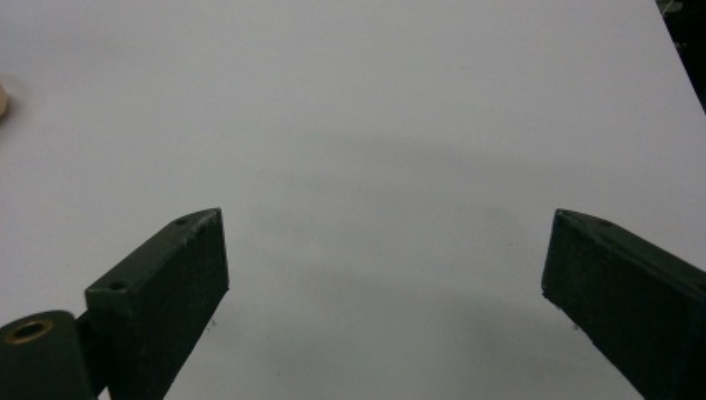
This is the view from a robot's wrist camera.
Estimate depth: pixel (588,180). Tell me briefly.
Pixel (588,180) has a depth from the camera of 14.6 cm.

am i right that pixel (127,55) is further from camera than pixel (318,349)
Yes.

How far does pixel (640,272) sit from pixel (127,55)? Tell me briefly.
The segment joining pixel (127,55) and pixel (640,272) has a length of 24.7 cm.

